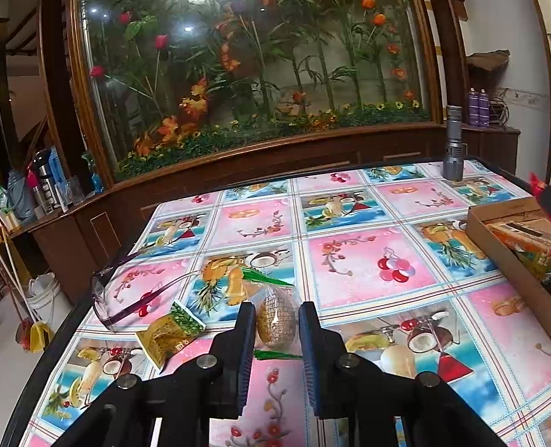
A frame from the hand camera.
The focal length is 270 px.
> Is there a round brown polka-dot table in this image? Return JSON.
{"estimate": false}
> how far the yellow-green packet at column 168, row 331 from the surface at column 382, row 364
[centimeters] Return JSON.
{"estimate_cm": 18.2}
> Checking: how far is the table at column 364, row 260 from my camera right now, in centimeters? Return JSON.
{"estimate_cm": 28.7}
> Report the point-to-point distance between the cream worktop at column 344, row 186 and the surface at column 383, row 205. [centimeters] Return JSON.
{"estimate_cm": null}
